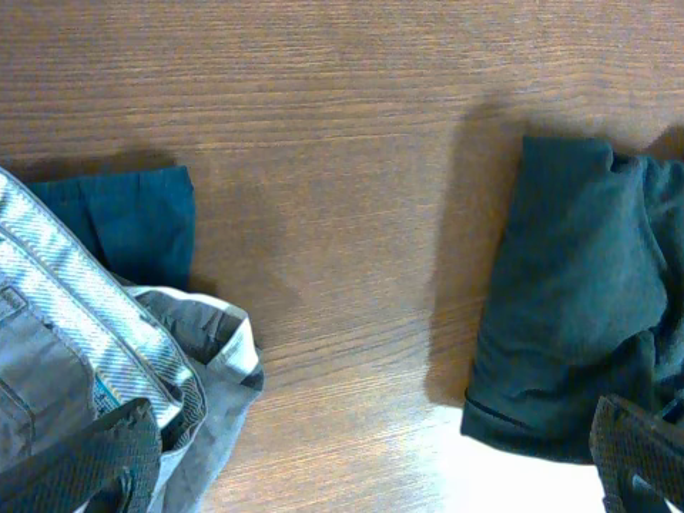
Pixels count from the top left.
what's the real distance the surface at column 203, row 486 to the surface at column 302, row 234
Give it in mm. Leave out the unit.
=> 165
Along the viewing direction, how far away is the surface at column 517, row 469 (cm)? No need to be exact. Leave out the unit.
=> 39
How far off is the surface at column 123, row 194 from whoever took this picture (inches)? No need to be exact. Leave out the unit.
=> 11
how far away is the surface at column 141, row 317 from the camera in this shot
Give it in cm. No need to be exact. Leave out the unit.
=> 26
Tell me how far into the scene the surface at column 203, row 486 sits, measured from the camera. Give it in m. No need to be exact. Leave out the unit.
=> 0.27
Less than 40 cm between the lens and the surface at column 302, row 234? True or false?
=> True.
